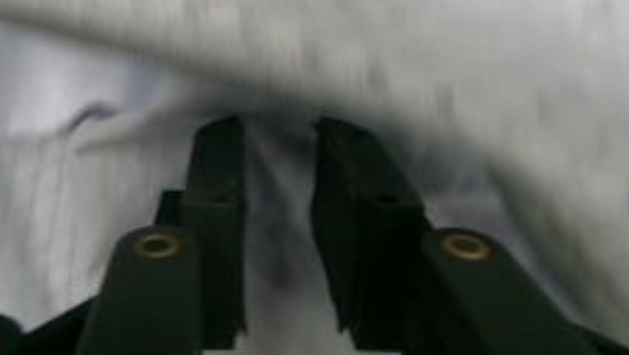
- distance from camera to the surface at (40,45) (metres)? Just the number.
= 0.101
- Could you estimate how far the surface at (277,312) is from the camera (metres)? Just the number.
= 0.112
- The surface at (507,331) vs the surface at (162,55): is the first one nearer the camera? Answer yes or no.
= yes
- Tell me how far into the scene the surface at (402,96) sits, measured from the camera. (Unit: metres) Just the number.
= 0.109
